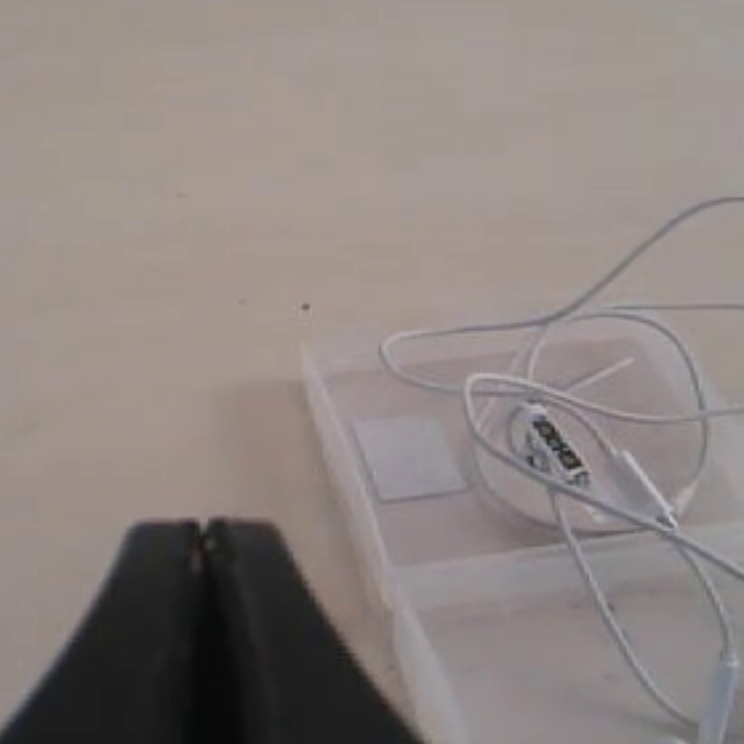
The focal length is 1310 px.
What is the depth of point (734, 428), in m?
0.394
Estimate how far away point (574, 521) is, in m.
0.369
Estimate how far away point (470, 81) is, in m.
0.583
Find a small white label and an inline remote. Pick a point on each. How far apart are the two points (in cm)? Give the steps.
Small white label: at (409, 460), depth ~ 39.1 cm
Inline remote: at (556, 446), depth ~ 39.2 cm
Gap across the image ~ 4.4 cm
Depth gap = 39.2 - 39.1 = 0.1 cm
Straight-line distance = sqrt(gap across the image**2 + depth gap**2) = sqrt(4.4**2 + 0.1**2) = 4.4 cm
